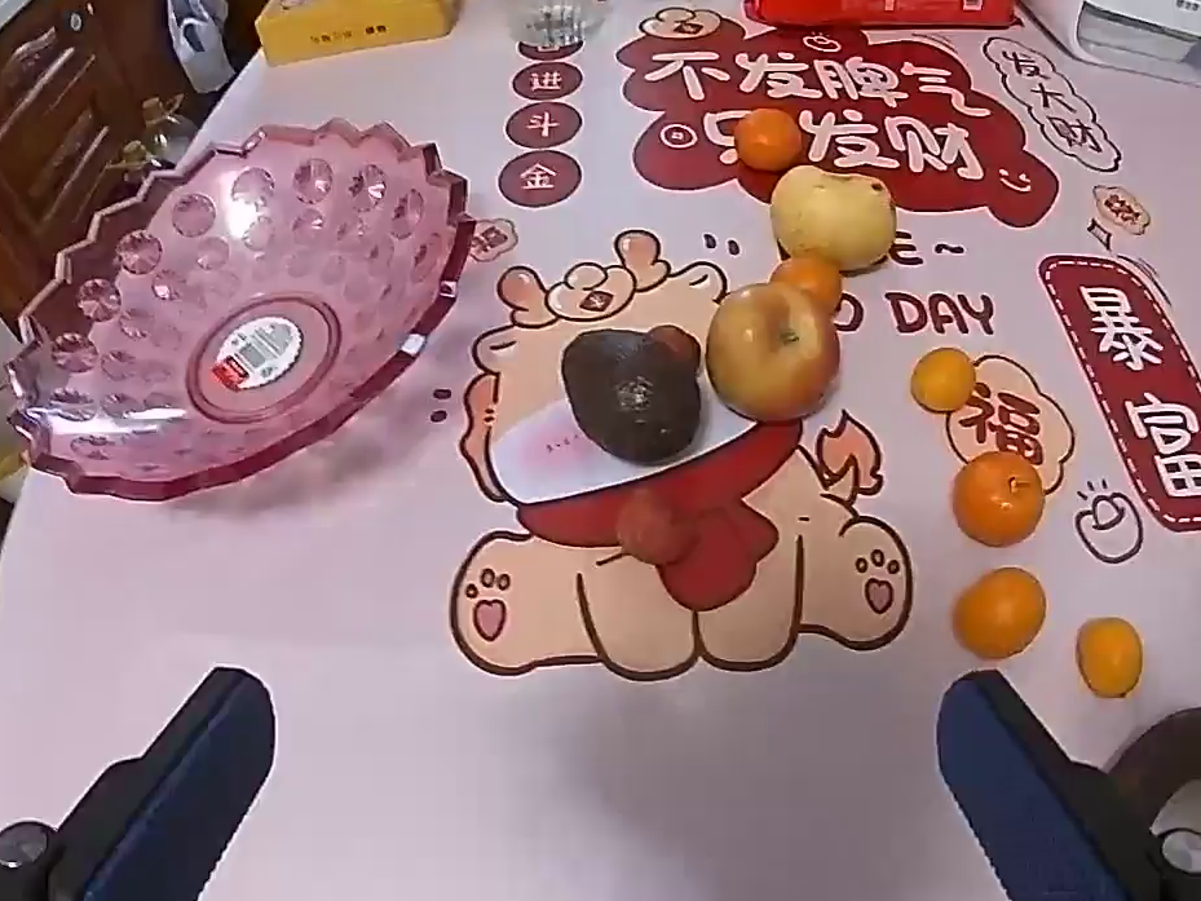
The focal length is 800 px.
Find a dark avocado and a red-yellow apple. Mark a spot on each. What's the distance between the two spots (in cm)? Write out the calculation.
Dark avocado: at (634, 396), depth ~ 34.4 cm
Red-yellow apple: at (769, 338), depth ~ 35.3 cm
Offset in the image plane ~ 6.8 cm
Depth offset = 35.3 - 34.4 = 0.9 cm
Straight-line distance = sqrt(offset in the image plane**2 + depth offset**2) = sqrt(6.8**2 + 0.9**2) = 6.9 cm
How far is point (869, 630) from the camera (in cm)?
32.6
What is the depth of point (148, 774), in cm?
7.9
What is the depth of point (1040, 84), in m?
0.583
